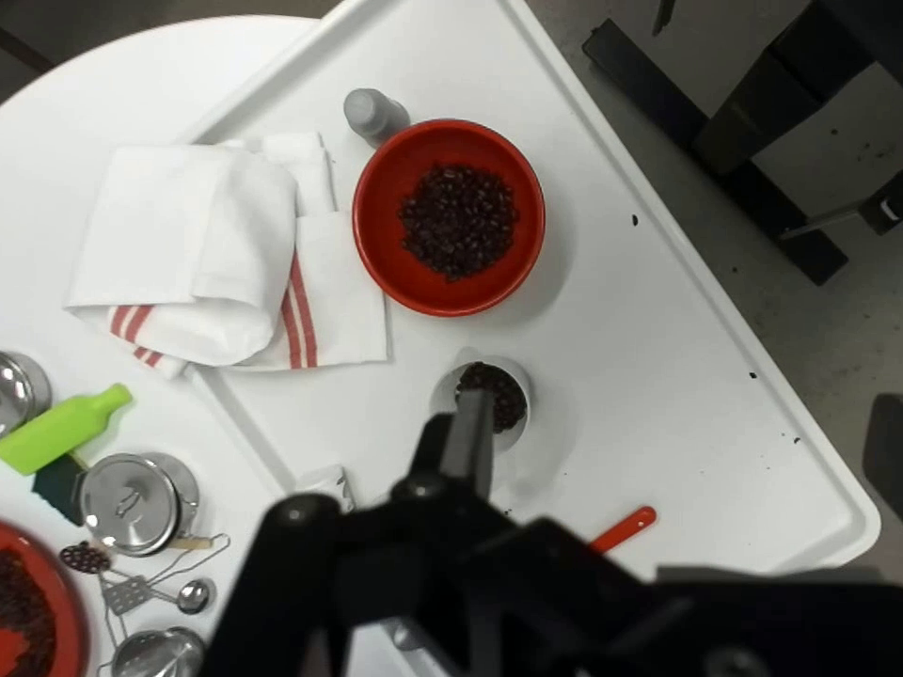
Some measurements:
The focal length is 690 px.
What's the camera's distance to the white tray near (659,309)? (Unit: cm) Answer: Roughly 62 centimeters from the viewpoint.
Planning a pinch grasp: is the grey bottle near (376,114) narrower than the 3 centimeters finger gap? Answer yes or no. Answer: No.
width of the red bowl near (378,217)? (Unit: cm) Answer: Something like 16 centimeters.
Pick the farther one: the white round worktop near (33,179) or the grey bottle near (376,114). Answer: It would be the white round worktop.
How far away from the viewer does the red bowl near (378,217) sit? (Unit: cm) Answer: Around 61 centimeters.
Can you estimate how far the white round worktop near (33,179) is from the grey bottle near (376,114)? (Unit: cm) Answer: It comes to 37 centimeters.
